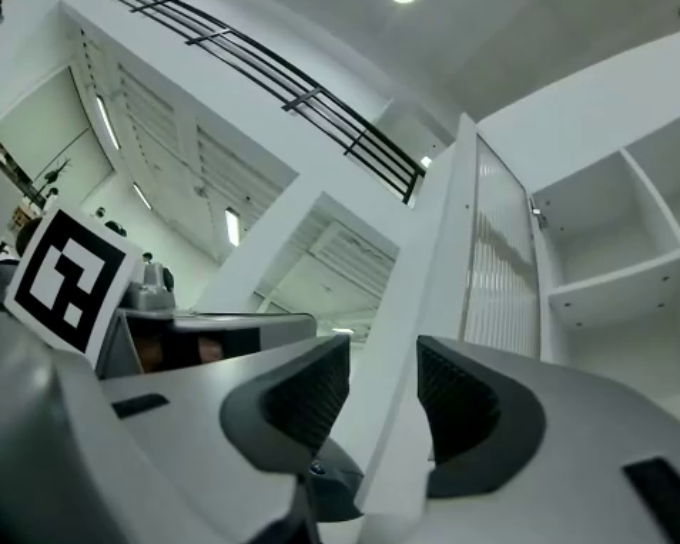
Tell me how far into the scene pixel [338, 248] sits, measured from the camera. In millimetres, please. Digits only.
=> 2548
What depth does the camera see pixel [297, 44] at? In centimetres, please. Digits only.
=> 228.5
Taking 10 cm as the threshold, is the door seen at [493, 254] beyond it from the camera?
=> Yes
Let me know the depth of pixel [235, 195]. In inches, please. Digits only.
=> 105.1
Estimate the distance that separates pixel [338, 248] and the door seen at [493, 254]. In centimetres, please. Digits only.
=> 232.7
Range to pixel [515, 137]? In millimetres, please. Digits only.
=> 932
